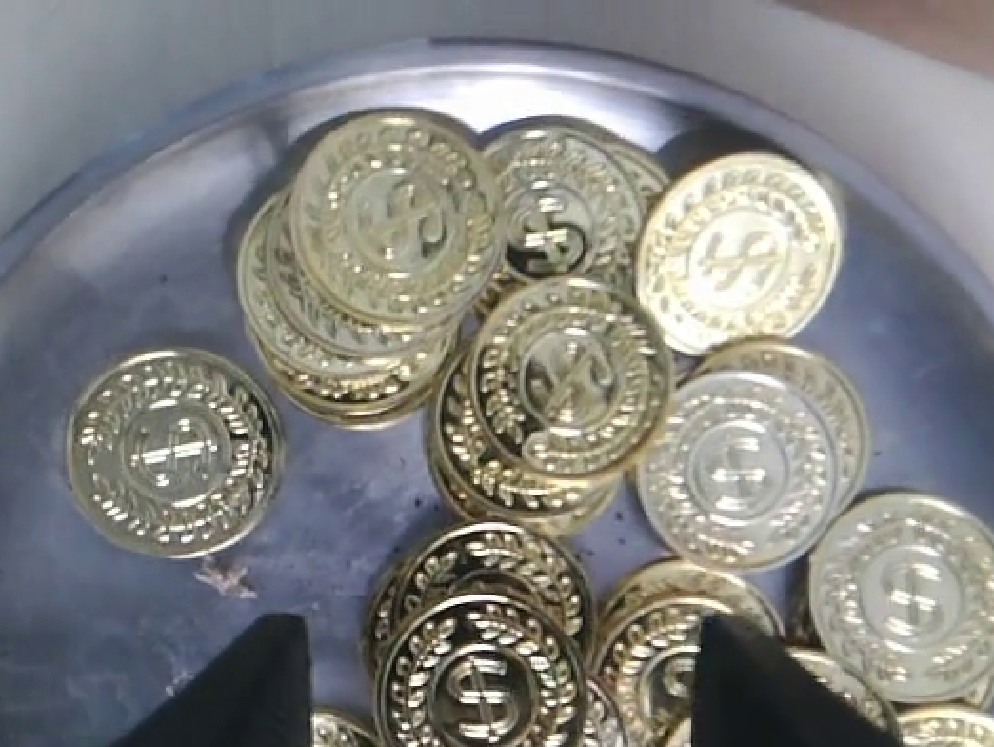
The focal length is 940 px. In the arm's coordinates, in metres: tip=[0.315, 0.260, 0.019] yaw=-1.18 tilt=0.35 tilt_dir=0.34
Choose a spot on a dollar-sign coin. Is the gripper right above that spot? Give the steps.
Dollar-sign coin: pixel (484, 700)
Going straight down, the gripper lands at: (499, 626)
Gap right in the picture ≈ -0.002 m
Gap up in the picture ≈ -0.012 m
Picture right, in the arm's axes = (cos(yaw), sin(yaw)) = (cos(-1.18), sin(-1.18)) = (0.381, -0.925)
Picture up, in the arm's axes = (-sin(yaw), cos(yaw)) = (0.925, 0.381)
Move = gap right × picture right + gap up × picture up = -0.002 × (0.381, -0.925) + (-0.012) × (0.925, 0.381) = (-0.012, -0.003) m
New position = tip + move = (0.315, 0.260) + (-0.012, -0.003) = (0.303, 0.257) m
Length of the move = √((-0.012)² + (-0.003)²) = 0.012 m
Lined up (within 0.02 m)? 0.012 < 0.02, so yes
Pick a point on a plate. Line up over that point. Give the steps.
Plate: pixel (25, 574)
Going straight down, the gripper lands at: (499, 626)
Gap right in the picture ≈ -0.076 m
Gap up in the picture ≈ 0.007 m
Picture right, in the arm's axes = (cos(yaw), sin(yaw)) = (cos(-1.18), sin(-1.18)) = (0.381, -0.925)
Picture up, in the arm's axes = (-sin(yaw), cos(yaw)) = (0.925, 0.381)
Move = gap right × picture right + gap up × picture up = -0.076 × (0.381, -0.925) + 0.007 × (0.925, 0.381) = (-0.022, 0.073) m
New position = tip + move = (0.315, 0.260) + (-0.022, 0.073) = (0.293, 0.333) m
Length of the move = √((-0.022)² + 0.073²) = 0.076 m
Already lined up (within 0.02 m)? 0.076 ≥ 0.02, so no
